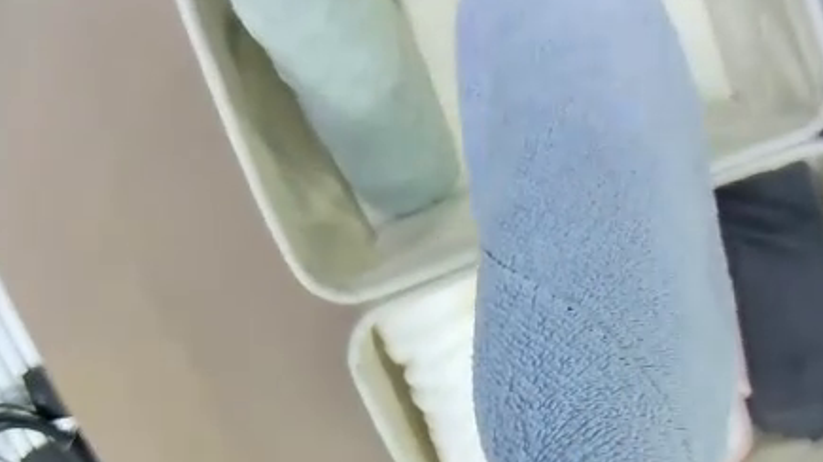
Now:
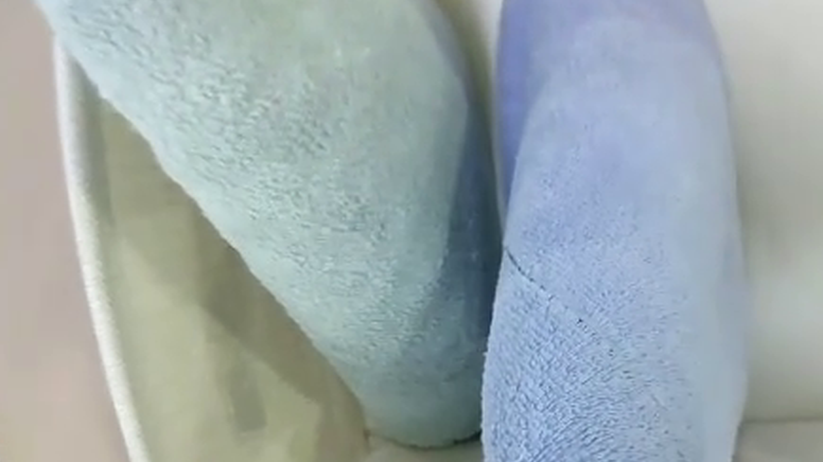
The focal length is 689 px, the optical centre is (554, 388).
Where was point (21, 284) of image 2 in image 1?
[79, 238]
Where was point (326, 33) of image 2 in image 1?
out of view
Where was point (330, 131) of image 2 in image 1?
out of view
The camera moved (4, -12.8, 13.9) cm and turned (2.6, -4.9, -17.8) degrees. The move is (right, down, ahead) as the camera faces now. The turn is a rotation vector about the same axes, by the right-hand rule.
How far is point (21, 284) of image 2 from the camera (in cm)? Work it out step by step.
In image 1: (79, 238)
Lens distortion: too large to triangulate
Estimated depth ≈ 30.8 cm
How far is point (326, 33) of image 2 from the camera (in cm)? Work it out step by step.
In image 1: out of view, so can't triangulate
Estimated depth ≈ 13.3 cm
